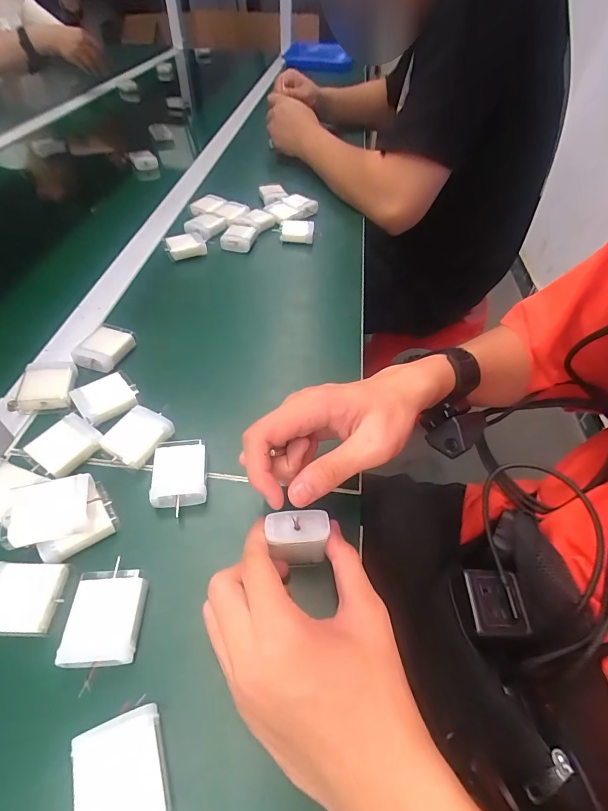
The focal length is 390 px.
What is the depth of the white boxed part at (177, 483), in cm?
31.2
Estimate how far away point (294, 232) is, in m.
0.572
